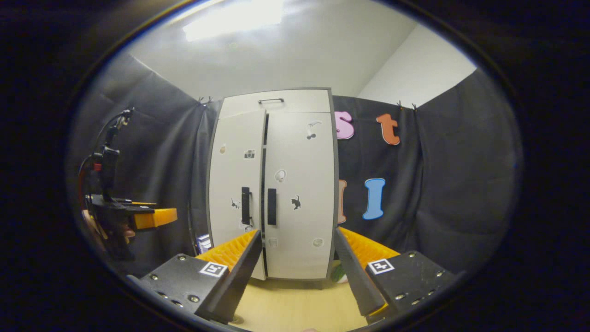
(1) Estimate how far from the lens the point at (203, 242) is. (Unit: centimeters)
Solution: 54.4 centimeters
(2) Which one is more in the foreground, the point at (199, 121) or the point at (337, 200)?
Solution: the point at (337, 200)
(3) Where along the depth axis is the point at (287, 66), counting from the camera, in centimeters?
Solution: 176.5 centimeters
(4) Work out how far the point at (203, 242) is from the point at (325, 250). (Unit: centimeters)
Solution: 57.7 centimeters
(5) Compare the depth of the point at (386, 143) and the point at (210, 209). Which is farther?
Solution: the point at (386, 143)
